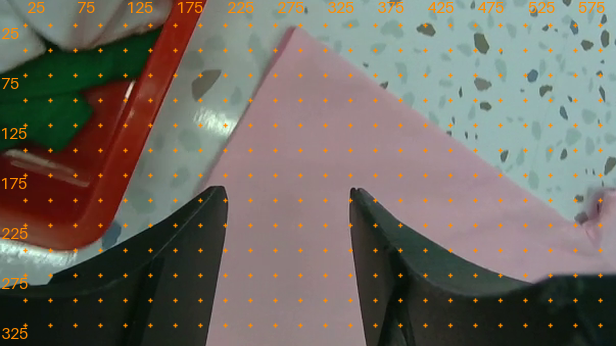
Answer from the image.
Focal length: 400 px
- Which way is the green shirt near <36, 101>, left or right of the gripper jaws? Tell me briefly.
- The green shirt near <36, 101>? left.
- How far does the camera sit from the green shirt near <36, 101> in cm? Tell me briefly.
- Roughly 21.5 cm.
